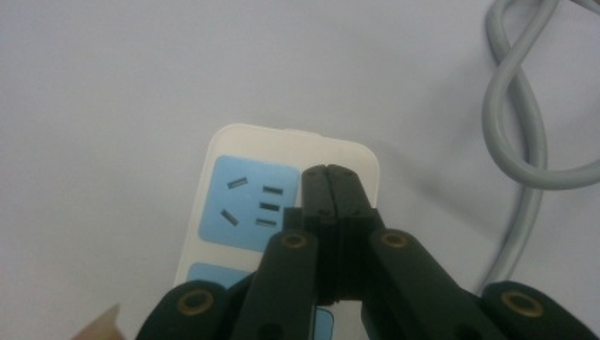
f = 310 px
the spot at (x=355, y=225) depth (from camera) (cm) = 8
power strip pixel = (x=283, y=152)
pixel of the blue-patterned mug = not in frame
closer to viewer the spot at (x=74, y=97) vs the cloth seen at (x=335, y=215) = cloth not found
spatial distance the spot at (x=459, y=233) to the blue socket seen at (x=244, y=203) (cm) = 10
